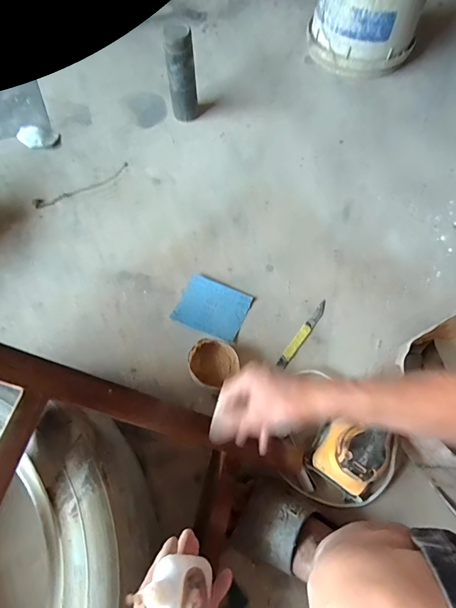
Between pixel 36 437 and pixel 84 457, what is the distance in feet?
0.22

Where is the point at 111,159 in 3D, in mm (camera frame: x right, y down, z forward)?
(-295, -364, 912)

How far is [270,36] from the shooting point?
1127 mm

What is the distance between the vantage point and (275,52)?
1.06 m

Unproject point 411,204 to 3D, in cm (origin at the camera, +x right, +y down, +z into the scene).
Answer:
(43.3, -23.5, 85.4)

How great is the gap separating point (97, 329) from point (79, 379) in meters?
0.29

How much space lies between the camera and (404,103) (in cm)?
101.3

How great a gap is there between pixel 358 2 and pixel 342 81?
17.9 cm

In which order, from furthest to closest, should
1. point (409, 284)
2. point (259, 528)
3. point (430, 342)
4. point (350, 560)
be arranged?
point (409, 284) → point (430, 342) → point (259, 528) → point (350, 560)

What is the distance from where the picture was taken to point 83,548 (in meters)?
0.39

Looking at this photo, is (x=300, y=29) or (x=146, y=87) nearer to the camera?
(x=146, y=87)

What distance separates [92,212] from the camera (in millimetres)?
844

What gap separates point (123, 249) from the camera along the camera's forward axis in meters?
0.80

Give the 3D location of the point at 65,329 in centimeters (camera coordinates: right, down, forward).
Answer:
(-32.1, 5.0, 71.5)

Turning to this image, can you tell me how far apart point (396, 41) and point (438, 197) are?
0.46 m

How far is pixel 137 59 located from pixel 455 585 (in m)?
1.29

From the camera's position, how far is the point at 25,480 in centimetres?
44.0

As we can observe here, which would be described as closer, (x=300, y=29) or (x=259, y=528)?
(x=259, y=528)

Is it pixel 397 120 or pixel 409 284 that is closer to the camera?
pixel 409 284

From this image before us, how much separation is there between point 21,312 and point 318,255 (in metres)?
0.63

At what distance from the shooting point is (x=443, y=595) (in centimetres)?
17.0

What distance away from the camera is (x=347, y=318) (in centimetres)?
73.5

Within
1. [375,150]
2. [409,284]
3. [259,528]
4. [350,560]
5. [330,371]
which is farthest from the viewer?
[375,150]
